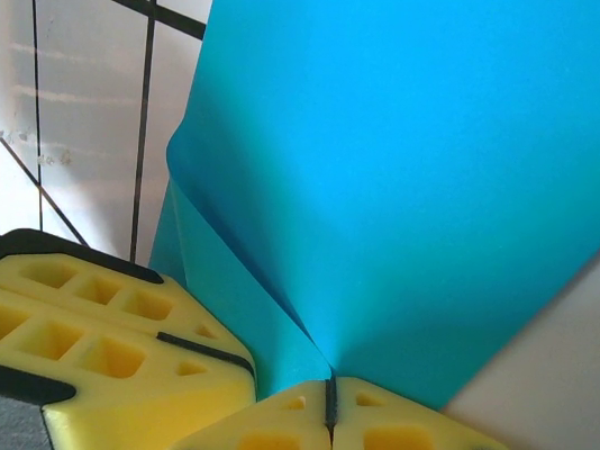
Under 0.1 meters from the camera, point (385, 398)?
Yes.
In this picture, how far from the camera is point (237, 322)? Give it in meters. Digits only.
0.110
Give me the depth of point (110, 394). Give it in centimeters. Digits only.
7.8
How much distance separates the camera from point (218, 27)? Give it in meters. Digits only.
0.104
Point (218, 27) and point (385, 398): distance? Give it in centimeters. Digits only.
8.8
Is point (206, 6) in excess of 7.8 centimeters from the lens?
Yes.
